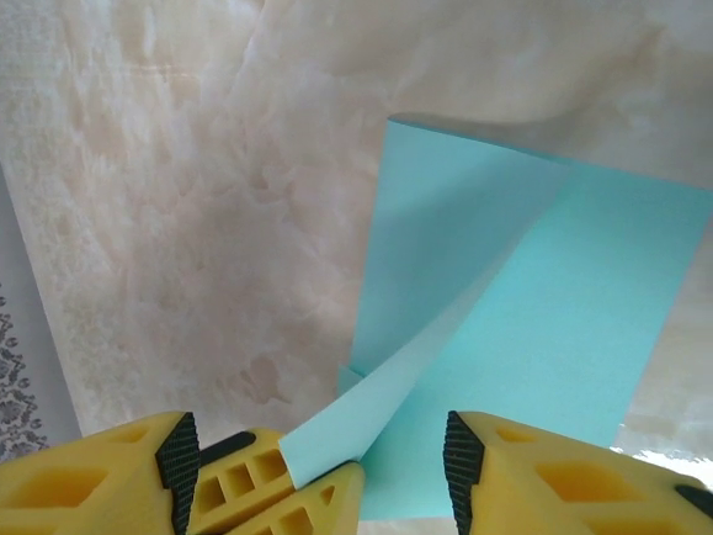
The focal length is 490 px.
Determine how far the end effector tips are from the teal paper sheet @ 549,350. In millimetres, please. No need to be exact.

The gap is 81 millimetres.

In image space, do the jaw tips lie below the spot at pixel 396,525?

No.

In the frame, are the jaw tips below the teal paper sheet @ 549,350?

Yes.

